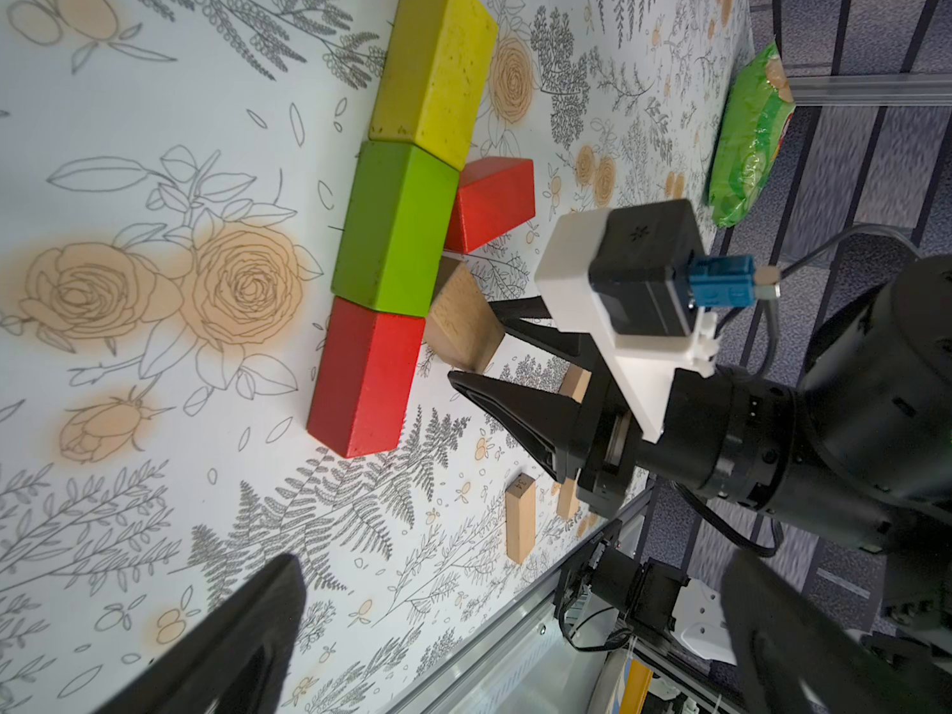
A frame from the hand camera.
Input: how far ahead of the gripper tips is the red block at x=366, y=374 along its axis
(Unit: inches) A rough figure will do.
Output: Roughly 3 in.
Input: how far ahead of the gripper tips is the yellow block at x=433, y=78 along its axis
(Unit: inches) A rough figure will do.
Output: Roughly 5 in.
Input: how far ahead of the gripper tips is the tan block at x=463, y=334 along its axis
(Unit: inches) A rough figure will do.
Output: Roughly 5 in.
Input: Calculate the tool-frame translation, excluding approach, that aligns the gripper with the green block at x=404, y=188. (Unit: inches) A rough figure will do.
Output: It's 2 in to the left and 2 in up.
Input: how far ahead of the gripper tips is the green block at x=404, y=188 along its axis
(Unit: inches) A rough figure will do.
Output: Roughly 4 in.
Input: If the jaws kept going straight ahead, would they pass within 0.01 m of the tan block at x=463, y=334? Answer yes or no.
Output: No.
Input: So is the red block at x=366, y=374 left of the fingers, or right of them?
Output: Should be left.
